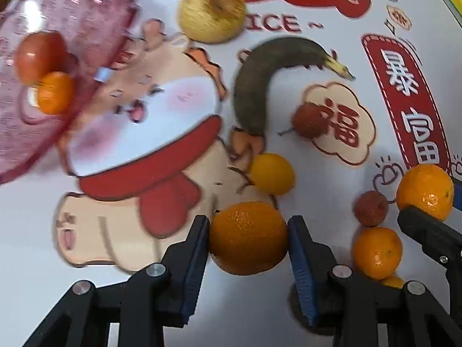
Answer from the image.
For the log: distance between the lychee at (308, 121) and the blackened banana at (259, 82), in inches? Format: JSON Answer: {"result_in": 2.2}
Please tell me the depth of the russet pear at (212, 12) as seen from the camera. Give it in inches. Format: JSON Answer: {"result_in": 8.3}
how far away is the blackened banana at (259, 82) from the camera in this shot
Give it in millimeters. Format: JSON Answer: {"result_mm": 216}
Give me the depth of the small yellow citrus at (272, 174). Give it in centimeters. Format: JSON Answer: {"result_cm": 19.1}
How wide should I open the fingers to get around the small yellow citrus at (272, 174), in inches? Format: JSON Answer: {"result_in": 1.5}
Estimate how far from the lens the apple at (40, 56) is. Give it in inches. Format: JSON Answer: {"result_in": 7.0}
